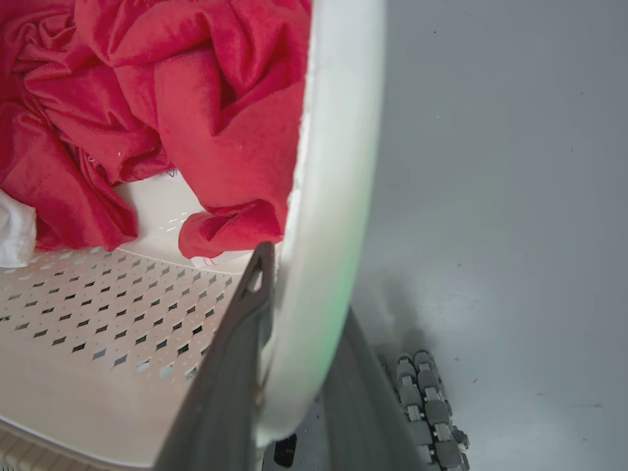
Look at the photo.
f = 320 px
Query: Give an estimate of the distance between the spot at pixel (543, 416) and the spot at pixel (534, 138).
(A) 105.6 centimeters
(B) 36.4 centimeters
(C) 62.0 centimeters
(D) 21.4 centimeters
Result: B
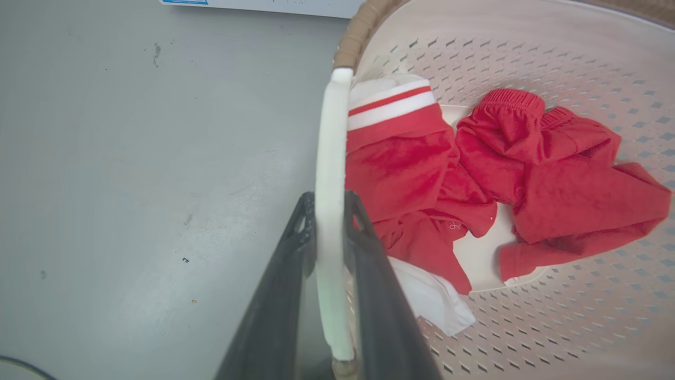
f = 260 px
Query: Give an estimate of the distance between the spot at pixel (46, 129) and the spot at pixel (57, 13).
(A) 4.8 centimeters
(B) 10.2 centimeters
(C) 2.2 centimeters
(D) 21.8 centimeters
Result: D
